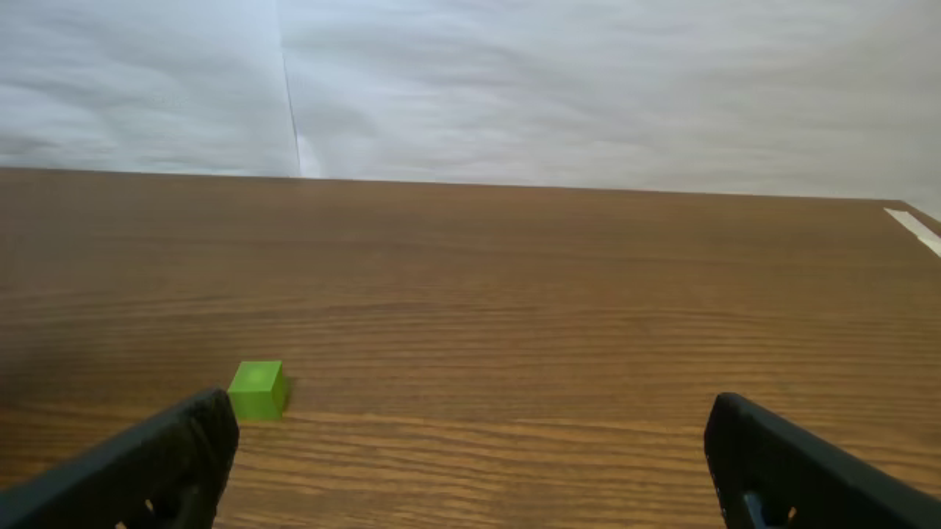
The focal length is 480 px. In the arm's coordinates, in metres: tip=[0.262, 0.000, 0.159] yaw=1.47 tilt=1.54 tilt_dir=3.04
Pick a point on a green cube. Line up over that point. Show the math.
Green cube: at (256, 390)
Going straight down, the gripper lands: below the picture
Error right in the picture: about -0.130 m
Error up in the picture: about 0.145 m
Picture right, in the arm's axes = (cos(yaw), sin(yaw)) = (cos(1.47), sin(1.47)) = (0.101, 0.995)
Picture up, in the arm's axes = (-sin(yaw), cos(yaw)) = (-0.995, 0.101)
Move = error right * picture right + error up * picture up = -0.130 * (0.101, 0.995) + 0.145 * (-0.995, 0.101) = (-0.157, -0.115) m
Goal = tip + move = (0.262, 0.000) + (-0.157, -0.115) = (0.105, -0.115) m
Distance to move = sqrt((-0.157)^2 + (-0.115)^2) = 0.195 m
Already lined up (within 0.02 m)? 0.195 >= 0.02, so no
